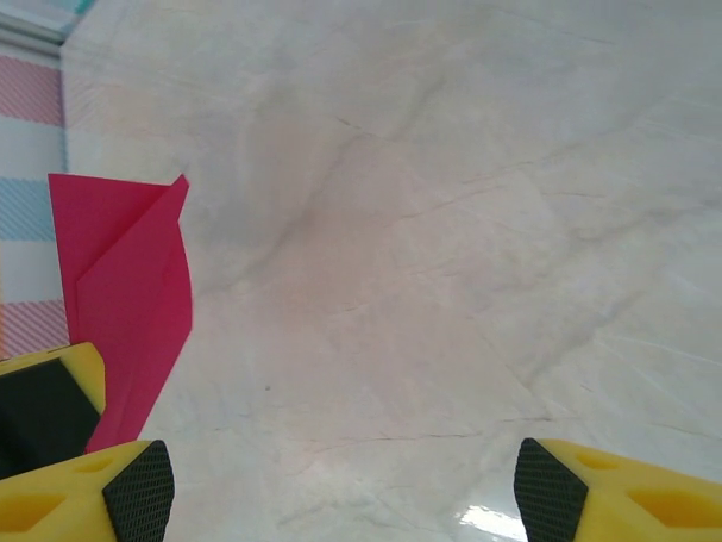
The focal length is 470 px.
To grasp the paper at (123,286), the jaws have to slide left.
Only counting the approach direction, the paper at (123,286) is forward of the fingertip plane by 0.167 m.
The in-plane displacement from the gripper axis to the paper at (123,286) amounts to 0.122 m left and 0.043 m down.
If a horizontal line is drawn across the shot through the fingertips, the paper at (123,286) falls above it.
